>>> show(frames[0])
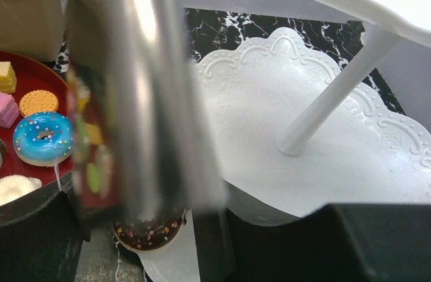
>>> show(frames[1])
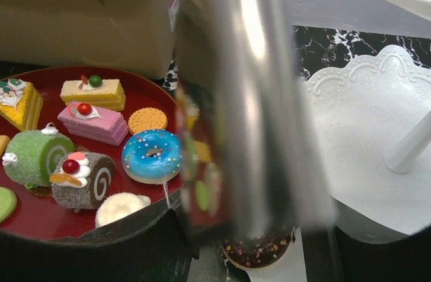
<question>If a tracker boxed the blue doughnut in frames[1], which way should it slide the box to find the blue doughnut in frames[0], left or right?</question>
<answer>left</answer>
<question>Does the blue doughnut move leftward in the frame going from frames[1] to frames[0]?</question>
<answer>yes</answer>
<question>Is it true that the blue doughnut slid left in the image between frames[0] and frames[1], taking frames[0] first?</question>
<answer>no</answer>
